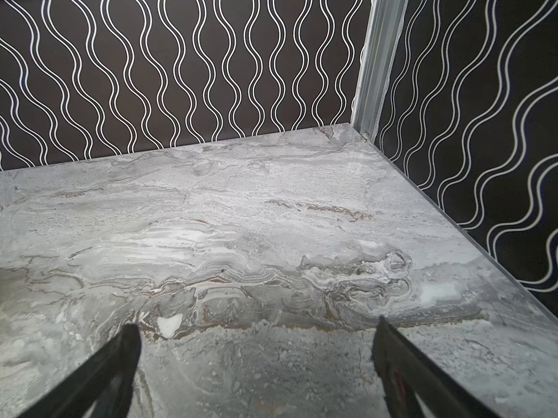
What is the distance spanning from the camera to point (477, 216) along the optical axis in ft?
1.029

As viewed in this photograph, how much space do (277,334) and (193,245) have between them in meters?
0.123

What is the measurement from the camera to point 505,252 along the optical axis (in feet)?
0.950

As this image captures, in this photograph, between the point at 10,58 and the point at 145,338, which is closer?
the point at 145,338

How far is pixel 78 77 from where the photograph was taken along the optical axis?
349 mm

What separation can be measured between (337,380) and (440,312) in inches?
3.96

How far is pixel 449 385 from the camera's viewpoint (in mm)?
68

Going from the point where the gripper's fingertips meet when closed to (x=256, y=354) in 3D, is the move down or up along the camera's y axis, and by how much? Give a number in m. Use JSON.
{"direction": "down", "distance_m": 0.054}

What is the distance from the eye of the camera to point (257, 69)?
15.82 inches

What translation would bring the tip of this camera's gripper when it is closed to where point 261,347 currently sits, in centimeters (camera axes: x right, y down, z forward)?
(-0.4, 5.0, 8.5)

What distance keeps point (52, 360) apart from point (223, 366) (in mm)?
134

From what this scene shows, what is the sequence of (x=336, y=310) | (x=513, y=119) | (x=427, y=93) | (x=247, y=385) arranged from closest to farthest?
(x=247, y=385), (x=336, y=310), (x=513, y=119), (x=427, y=93)

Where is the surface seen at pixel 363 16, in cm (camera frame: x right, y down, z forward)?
(13.7, -29.5, 38.9)

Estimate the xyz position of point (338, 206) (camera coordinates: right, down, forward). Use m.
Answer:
(0.069, -0.003, 0.290)

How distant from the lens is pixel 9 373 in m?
0.161

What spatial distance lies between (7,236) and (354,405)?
15.81 inches

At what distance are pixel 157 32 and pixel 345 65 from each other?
31.9 centimetres

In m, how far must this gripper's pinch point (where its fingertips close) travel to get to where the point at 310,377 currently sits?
0.100

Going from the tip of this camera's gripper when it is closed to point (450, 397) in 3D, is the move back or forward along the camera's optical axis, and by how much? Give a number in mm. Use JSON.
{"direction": "back", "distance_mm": 30}

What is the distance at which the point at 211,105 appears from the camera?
16.53 inches

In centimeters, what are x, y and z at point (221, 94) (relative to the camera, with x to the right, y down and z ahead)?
(-10.6, -19.5, 41.2)

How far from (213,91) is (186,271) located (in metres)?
0.314

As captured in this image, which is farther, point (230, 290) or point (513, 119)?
point (513, 119)

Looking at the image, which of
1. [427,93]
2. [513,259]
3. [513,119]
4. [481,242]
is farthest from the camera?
[427,93]

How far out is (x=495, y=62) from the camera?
0.261 meters

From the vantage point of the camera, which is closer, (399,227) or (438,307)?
(438,307)

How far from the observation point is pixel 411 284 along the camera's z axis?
0.218 meters
